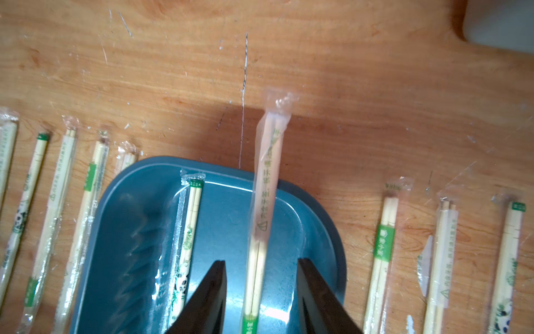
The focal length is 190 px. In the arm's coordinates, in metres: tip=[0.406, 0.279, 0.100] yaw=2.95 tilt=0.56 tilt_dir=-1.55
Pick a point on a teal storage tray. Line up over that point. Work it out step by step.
Teal storage tray: at (130, 219)
Spot straight below the gripper: (273, 228)
Gap right in the picture ≈ -0.113 m
Gap up in the picture ≈ 0.012 m
Picture right, in the arm's axes = (cos(yaw), sin(yaw)) = (cos(2.95), sin(2.95)) = (-0.982, 0.190)
Picture up, in the arm's axes = (-sin(yaw), cos(yaw)) = (-0.190, -0.982)
Move = gap right × picture right + gap up × picture up = -0.113 × (-0.982, 0.190) + 0.012 × (-0.190, -0.982) = (0.109, -0.033) m
New position = tip + move = (0.406, 0.279) + (0.109, -0.033) = (0.515, 0.246) m
Length of the move = √(0.109² + (-0.033)²) = 0.114 m
Lined up before the move (within 0.02 m)? 0.114 ≥ 0.02, so no
